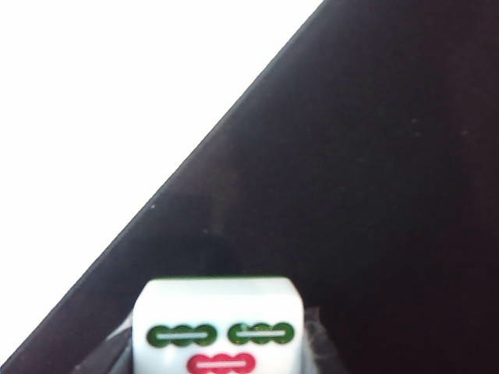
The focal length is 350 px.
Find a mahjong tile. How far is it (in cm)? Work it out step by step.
Pixel: (216, 328)
Edges: (132, 325), (304, 325)
Size in the image = 304 - 132 = 172 px
Actual size ~ 4.4 cm
Depth = focal length * actual size / size in the image = 350 * 4.4 / 172 = 9.0 cm
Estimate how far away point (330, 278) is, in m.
0.112
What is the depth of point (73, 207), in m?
0.133
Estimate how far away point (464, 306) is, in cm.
10.4
